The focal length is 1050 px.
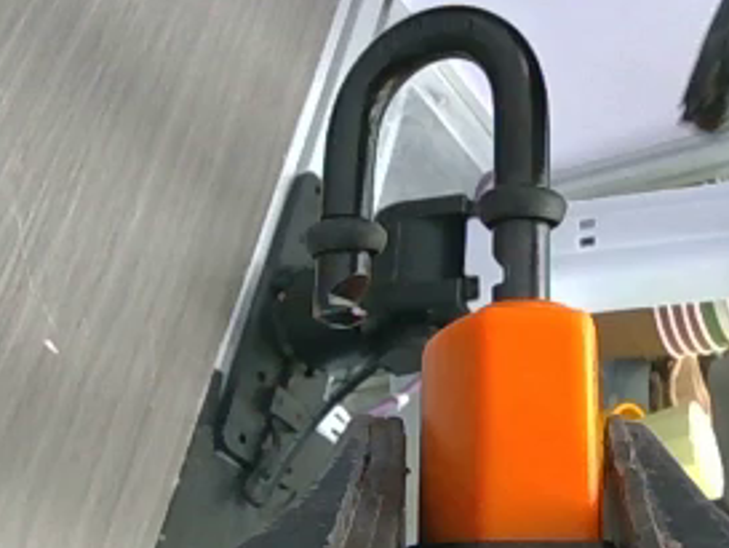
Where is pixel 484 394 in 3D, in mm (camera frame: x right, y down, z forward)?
(14, 14, 124)

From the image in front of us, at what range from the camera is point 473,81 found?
917 mm

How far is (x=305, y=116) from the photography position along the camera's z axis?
72.6cm

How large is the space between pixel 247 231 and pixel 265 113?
0.279 ft

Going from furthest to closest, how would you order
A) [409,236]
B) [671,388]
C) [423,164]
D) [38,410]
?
[671,388]
[423,164]
[409,236]
[38,410]

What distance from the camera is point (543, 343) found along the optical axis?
0.413 feet

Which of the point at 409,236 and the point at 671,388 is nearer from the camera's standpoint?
the point at 409,236

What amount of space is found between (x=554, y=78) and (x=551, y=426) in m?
0.808

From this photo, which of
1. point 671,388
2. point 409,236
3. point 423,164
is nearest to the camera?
point 409,236

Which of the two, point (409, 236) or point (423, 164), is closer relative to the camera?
point (409, 236)

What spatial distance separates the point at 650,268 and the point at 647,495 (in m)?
0.427

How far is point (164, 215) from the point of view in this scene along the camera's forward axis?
60.3 cm

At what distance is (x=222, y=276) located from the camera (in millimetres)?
632

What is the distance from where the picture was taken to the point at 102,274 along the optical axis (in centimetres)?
56.1

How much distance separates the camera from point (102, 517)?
1.742 feet

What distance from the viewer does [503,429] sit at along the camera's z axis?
0.399 ft

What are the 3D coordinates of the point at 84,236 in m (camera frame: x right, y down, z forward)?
(-0.138, -0.019, 0.557)

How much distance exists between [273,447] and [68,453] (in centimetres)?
12.9

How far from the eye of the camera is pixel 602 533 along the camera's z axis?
4.69 inches

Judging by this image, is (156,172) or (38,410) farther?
(156,172)

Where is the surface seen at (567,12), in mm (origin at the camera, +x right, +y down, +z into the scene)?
(163, -210, 829)

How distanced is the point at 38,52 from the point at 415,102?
1.125 ft

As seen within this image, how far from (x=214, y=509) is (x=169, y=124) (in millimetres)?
217
